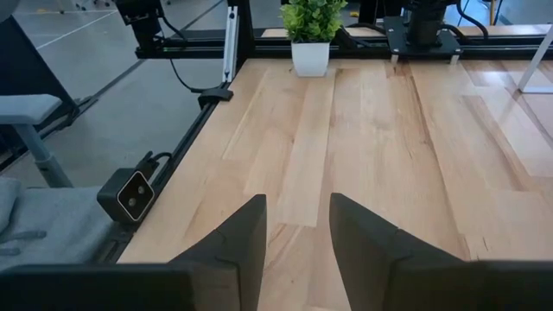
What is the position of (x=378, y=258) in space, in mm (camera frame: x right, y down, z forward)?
(25, 24, 68)

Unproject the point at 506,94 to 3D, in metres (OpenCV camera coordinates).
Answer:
(0.362, -0.099, 0.433)

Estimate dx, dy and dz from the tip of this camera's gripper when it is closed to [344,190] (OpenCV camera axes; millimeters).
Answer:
(70, 19, 215)

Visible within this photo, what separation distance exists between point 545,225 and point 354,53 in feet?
1.354

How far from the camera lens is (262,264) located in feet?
0.291

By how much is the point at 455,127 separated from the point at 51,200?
28.79 inches

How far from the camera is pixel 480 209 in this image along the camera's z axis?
0.290m

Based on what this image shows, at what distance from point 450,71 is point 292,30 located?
292 mm

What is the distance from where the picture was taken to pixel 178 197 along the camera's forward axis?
0.340m

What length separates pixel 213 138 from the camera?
1.375 feet

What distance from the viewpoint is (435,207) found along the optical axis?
295mm

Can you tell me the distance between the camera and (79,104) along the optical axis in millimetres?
2296

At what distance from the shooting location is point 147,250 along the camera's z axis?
290 millimetres

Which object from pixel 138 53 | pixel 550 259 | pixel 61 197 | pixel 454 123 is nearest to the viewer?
pixel 550 259

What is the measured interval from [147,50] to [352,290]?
0.732m

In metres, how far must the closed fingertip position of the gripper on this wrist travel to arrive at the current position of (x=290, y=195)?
0.218

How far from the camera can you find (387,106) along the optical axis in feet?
1.434

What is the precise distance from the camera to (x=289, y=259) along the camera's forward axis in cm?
26.9

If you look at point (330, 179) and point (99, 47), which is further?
point (99, 47)

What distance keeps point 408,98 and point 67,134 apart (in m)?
2.253

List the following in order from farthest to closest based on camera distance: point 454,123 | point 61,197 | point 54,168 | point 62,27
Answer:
point 62,27 > point 54,168 > point 61,197 > point 454,123

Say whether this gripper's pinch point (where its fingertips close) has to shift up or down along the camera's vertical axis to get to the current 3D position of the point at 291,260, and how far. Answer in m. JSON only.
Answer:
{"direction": "down", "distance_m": 0.079}

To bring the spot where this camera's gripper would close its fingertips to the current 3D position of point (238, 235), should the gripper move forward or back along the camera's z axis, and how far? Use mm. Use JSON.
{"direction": "back", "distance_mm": 39}

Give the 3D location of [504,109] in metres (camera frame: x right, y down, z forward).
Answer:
(0.336, -0.071, 0.407)

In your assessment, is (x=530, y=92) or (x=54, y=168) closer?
(x=530, y=92)

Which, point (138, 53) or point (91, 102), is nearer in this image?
point (138, 53)

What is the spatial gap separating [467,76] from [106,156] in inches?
72.74
